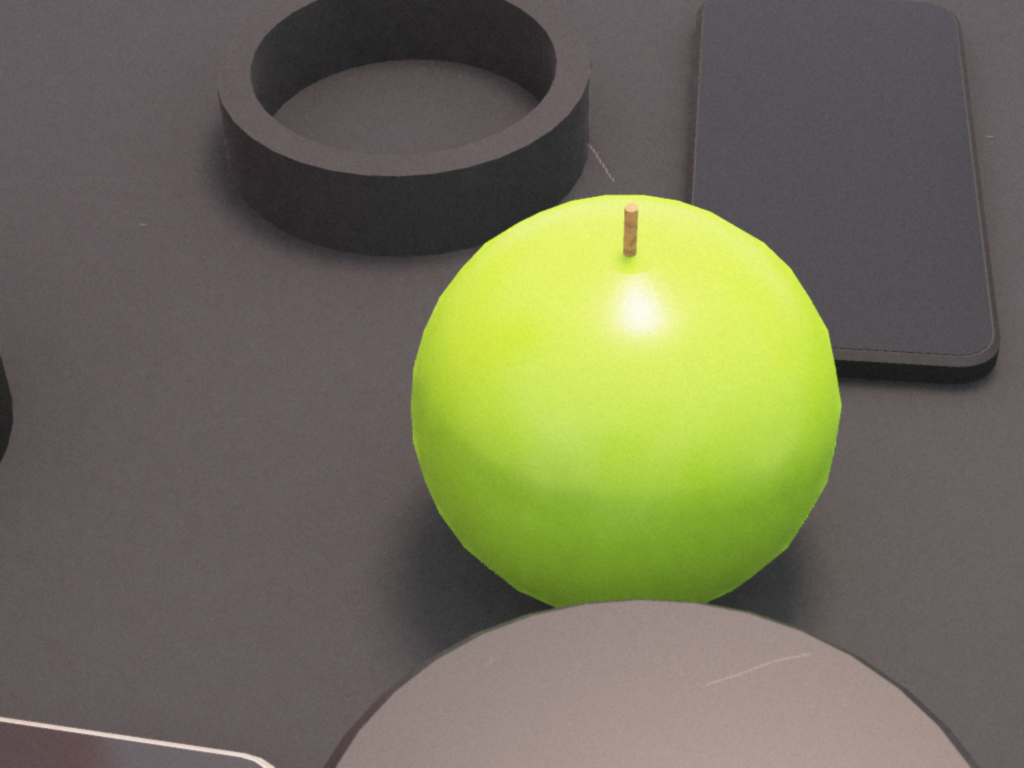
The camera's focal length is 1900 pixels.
Which of the phone at (853, 173) and point (196, 587) is at the front, depth-wise? point (196, 587)
For this photo, is point (766, 534) or point (526, 22) closer to the camera? That would be point (766, 534).
Point (196, 587) and the phone at (853, 173): distance? Around 191 mm, point to point.
How far off is point (427, 652) from whoever took this picture? 367 mm, roughly.
Estimate depth: point (588, 213). Estimated at 349 mm.
